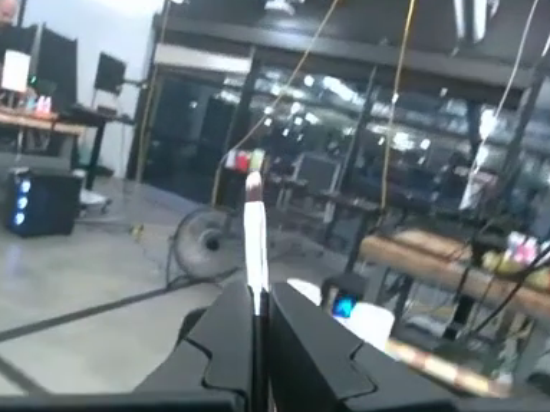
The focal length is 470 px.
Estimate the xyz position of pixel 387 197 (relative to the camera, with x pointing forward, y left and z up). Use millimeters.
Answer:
(4521, -1042, 77)

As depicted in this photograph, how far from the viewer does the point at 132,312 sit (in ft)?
8.245

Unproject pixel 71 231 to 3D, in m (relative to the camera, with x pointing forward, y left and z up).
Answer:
(3.431, 1.567, -0.197)

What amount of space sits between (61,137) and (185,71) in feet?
6.873

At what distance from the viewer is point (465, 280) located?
5.503 ft

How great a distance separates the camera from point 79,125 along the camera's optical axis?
342.8 cm

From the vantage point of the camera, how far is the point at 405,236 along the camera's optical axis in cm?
218.9

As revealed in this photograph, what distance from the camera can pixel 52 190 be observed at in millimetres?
3171

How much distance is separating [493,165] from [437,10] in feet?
4.885

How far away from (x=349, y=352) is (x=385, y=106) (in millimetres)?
4728

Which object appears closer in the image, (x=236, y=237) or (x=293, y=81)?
(x=236, y=237)

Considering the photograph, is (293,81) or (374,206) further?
(293,81)

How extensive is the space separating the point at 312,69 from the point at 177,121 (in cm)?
155.1

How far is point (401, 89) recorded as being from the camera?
4.546m

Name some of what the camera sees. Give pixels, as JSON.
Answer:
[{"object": "paintbrush", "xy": [254, 234]}]

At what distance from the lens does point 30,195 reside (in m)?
3.045

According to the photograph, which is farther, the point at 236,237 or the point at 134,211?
the point at 134,211

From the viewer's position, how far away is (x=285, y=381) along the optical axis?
0.277 feet
